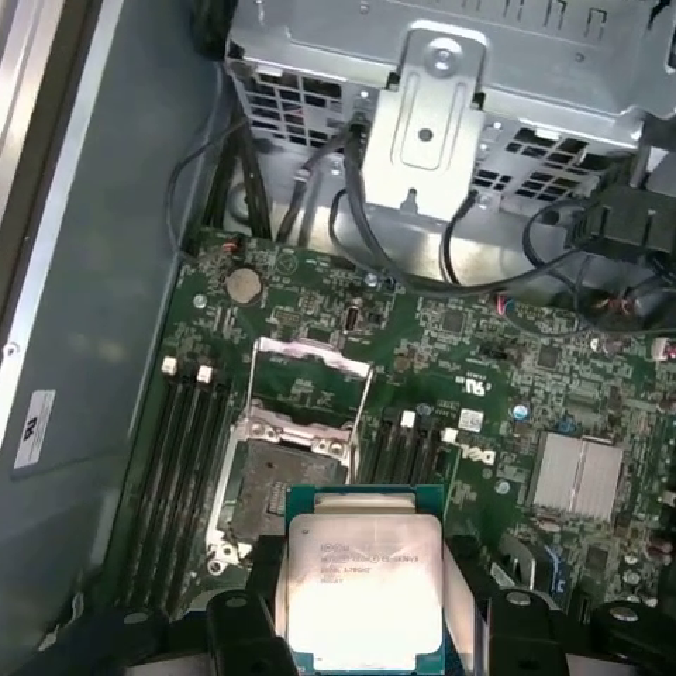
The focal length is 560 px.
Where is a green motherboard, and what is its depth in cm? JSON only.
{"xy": [486, 409], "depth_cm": 32.1}
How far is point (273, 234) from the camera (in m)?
0.346
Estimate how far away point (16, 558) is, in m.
0.226
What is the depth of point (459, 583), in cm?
13.3
